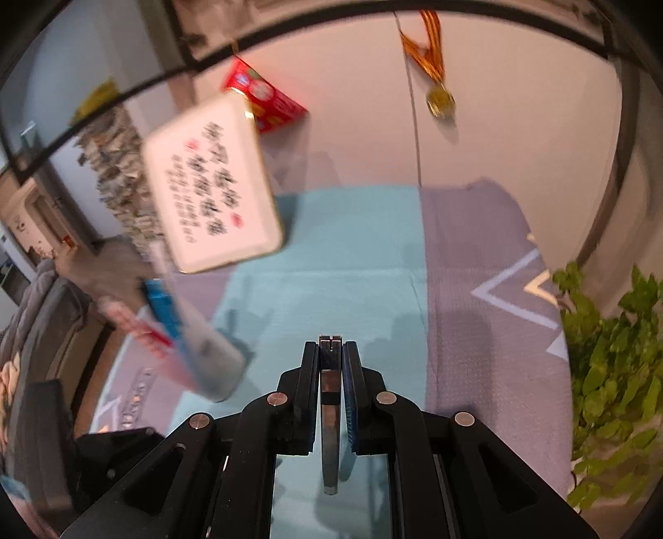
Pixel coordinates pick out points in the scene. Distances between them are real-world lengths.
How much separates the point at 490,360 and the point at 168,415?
0.344 meters

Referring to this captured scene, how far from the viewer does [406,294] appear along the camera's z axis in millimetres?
258

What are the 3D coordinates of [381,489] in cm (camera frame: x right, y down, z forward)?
(4.0, 16.1, 14.8)

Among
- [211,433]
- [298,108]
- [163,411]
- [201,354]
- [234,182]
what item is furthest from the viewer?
[298,108]

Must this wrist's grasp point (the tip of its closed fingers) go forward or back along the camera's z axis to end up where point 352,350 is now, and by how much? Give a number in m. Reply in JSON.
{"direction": "back", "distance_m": 0.018}

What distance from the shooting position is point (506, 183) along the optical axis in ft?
1.527

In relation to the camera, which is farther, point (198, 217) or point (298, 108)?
point (298, 108)

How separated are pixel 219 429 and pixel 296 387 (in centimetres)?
3.2

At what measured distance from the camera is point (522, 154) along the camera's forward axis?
1.295 ft

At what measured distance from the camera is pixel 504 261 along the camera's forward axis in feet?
0.818

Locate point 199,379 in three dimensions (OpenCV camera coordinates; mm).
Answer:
(-116, 86, 196)

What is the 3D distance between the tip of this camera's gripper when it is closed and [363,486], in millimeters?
128

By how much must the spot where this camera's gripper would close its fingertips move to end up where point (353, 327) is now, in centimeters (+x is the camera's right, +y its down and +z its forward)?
(2.3, 0.7, 12.1)

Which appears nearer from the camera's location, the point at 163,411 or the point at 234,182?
the point at 163,411

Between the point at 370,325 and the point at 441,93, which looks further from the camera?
the point at 441,93

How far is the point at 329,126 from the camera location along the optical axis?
504 mm

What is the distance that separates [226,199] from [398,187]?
10.50 inches

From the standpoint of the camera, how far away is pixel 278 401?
3.02 inches

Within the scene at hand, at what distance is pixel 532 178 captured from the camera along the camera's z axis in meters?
0.423

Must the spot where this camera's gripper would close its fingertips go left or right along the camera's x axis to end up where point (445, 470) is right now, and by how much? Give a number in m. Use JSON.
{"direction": "right", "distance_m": 0.034}

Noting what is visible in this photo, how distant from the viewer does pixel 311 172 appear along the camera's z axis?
0.619m

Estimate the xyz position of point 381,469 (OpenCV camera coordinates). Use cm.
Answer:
(4.1, 14.7, 16.0)

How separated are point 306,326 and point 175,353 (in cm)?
13.6

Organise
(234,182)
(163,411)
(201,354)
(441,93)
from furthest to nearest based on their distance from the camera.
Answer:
1. (441,93)
2. (234,182)
3. (163,411)
4. (201,354)

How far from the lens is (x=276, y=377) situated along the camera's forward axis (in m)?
0.234

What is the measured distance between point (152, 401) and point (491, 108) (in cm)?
75.5

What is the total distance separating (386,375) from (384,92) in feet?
1.689
